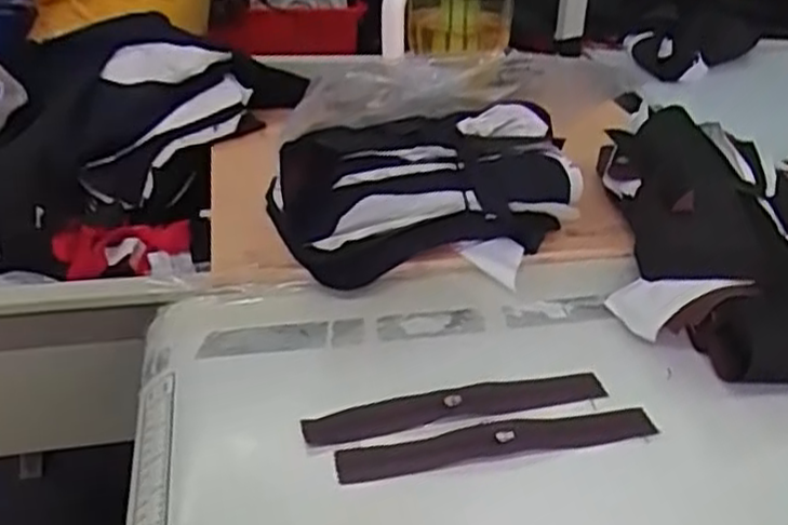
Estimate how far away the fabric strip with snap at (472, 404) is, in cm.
48.7
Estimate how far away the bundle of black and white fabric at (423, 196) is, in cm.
62.9
